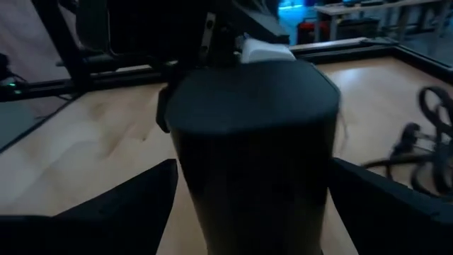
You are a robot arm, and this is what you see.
Prompt: With the white charger block located at x=260, y=50 as the reference, is the black cylinder located at x=250, y=116 down or up on screen?
Response: down

Prompt: Does the white charger block located at x=260, y=50 lie closer to the camera than the black cylinder located at x=250, y=116, or farther from it?
Response: farther

